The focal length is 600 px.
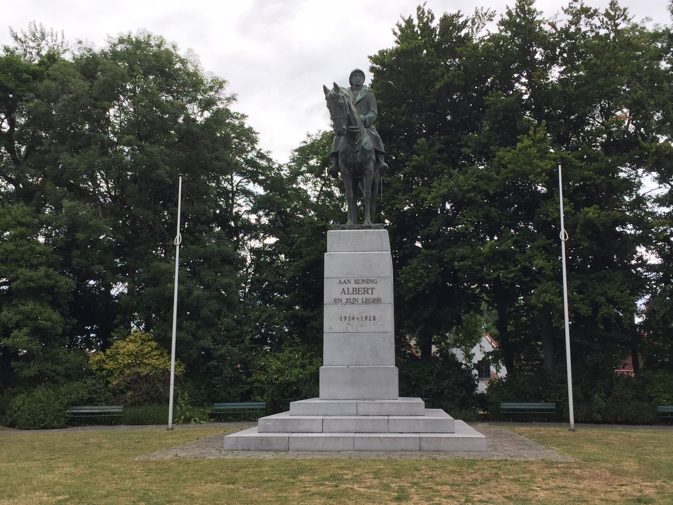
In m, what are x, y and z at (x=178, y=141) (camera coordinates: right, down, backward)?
(-7.07, -4.96, -26.73)

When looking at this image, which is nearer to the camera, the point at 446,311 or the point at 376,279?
the point at 376,279

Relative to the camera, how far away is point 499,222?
946 inches

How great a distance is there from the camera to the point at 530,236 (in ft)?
76.7

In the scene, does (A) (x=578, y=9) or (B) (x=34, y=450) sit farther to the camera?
(A) (x=578, y=9)

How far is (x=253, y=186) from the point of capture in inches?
1267

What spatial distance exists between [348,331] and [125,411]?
11.8 metres

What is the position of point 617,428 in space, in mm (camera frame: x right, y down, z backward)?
(8938, 5599, -19031)

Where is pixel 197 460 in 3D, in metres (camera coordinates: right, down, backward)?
(-2.41, 3.60, -10.37)

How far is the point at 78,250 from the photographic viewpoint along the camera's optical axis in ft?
79.8

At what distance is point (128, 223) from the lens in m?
26.6

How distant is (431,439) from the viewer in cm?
1105

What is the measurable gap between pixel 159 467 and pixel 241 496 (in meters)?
2.93

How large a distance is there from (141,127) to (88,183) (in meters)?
3.42

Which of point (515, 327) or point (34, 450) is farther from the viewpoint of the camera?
point (515, 327)

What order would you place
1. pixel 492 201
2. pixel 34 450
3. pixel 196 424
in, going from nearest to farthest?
pixel 34 450 < pixel 196 424 < pixel 492 201

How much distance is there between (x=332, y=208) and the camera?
26516 millimetres

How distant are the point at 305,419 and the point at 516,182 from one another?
1613cm

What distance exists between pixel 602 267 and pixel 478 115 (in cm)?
836

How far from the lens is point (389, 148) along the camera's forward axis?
26312 millimetres

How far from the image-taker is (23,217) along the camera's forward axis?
23.3m

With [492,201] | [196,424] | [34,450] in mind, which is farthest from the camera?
[492,201]

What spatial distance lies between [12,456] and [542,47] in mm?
23471
